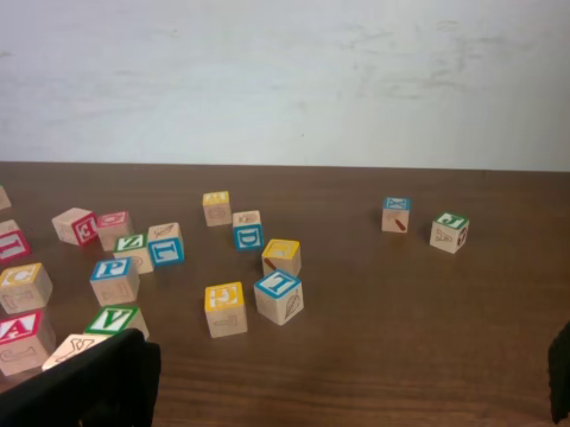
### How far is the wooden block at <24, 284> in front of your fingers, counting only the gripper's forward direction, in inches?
8.0 inches

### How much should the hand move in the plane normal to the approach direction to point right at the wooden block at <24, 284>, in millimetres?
left: 275 millimetres, down: 125 millimetres

